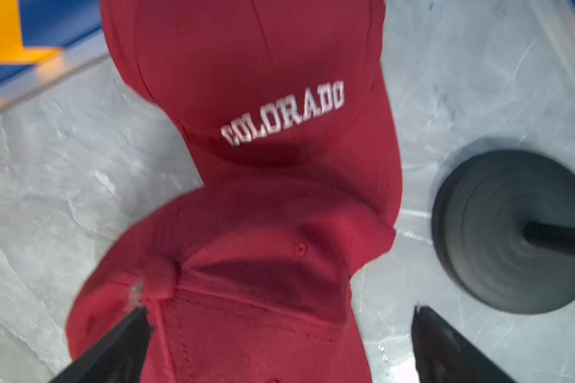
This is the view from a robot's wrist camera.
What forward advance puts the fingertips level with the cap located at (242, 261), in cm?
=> About 3.0 cm
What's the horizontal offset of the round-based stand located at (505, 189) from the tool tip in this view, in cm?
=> Right by 16.3 cm
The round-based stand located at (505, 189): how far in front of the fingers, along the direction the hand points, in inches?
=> About 4.2 in
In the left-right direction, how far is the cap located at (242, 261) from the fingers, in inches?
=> Left by 0.7 in
